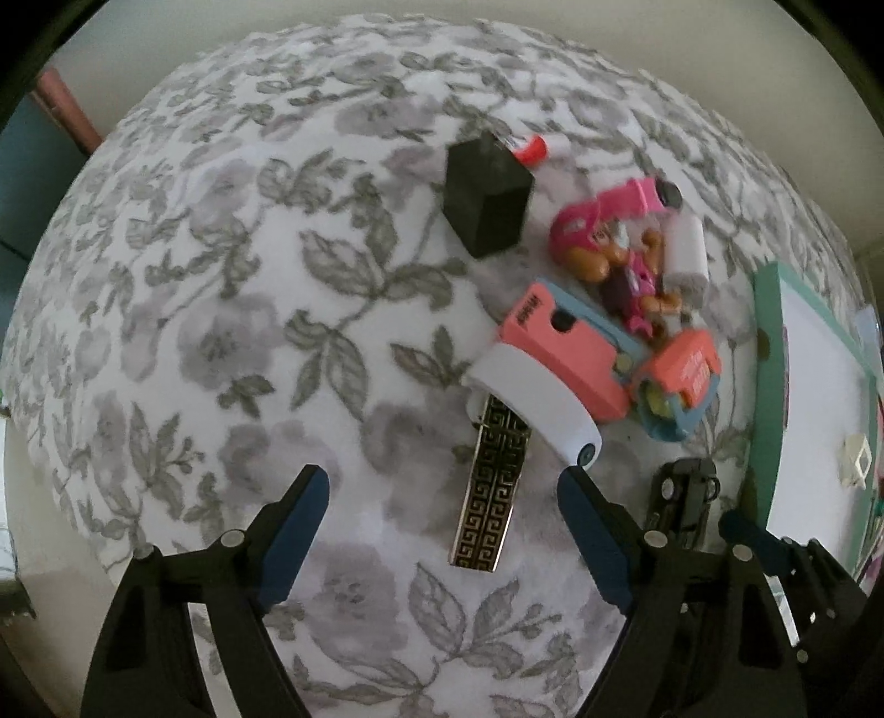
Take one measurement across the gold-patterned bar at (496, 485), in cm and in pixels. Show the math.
Real size ≈ 1.9 cm
Endpoints: (469, 479), (515, 490)
Apparent size = √((515 − 469)² + (490 − 479)²) = 47 px
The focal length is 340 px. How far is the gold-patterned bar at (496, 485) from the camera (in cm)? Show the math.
Depth = focal length × real size / apparent size = 340 × 1.9 / 47 = 13.7 cm
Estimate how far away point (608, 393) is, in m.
0.140
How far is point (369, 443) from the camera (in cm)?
15.5
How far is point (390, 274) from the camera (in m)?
0.171
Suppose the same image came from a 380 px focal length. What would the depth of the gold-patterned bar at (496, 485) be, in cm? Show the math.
Depth = focal length × real size / apparent size = 380 × 1.9 / 47 = 15.4 cm
